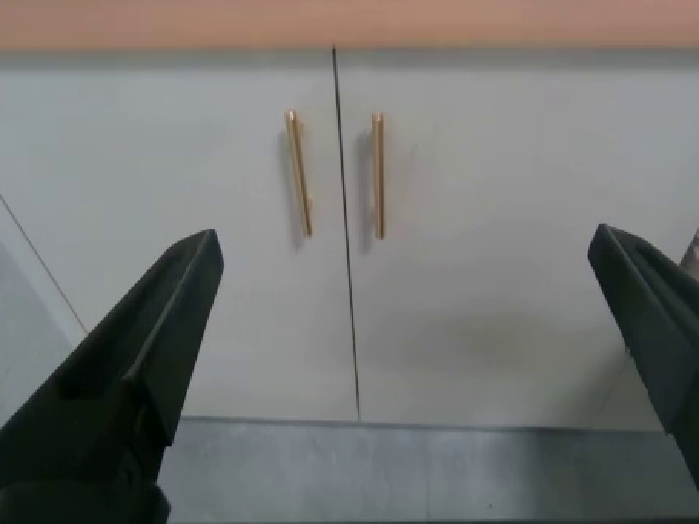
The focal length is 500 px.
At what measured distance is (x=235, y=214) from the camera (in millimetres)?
586

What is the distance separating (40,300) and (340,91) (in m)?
0.531

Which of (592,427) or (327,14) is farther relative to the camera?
(592,427)

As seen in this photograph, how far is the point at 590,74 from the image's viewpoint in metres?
0.445

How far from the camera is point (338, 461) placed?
0.990 m

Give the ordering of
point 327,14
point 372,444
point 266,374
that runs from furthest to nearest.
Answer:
point 372,444 > point 266,374 > point 327,14

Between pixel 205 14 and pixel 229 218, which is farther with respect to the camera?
pixel 229 218

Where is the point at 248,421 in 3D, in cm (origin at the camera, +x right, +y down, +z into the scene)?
(-21.1, 33.5, 105.8)

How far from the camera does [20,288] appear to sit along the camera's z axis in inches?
26.81

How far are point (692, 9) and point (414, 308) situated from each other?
0.446 metres

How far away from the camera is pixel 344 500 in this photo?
0.936 metres

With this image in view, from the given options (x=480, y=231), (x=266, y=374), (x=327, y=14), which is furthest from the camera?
(x=266, y=374)

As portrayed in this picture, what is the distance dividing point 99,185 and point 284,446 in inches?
26.05

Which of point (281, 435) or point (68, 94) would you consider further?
point (281, 435)

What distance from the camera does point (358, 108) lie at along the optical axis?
1.588 feet

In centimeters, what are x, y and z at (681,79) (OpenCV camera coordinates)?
(30.3, -16.7, 44.2)

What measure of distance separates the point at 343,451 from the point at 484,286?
53.1 centimetres

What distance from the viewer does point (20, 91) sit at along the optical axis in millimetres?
493

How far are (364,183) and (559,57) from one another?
22.4 centimetres

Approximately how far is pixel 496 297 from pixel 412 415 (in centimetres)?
34.1

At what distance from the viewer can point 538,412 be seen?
2.849ft

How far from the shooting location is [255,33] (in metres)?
0.433

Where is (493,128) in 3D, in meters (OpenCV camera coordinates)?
(0.143, -0.132, 0.490)
